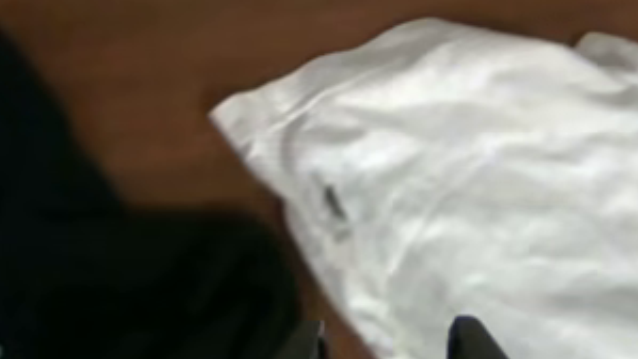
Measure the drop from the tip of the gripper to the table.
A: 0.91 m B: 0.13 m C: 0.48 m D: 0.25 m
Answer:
D
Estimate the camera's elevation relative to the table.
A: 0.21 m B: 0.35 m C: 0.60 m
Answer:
B
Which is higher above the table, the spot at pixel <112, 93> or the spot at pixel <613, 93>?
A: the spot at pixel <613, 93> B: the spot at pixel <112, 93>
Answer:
A
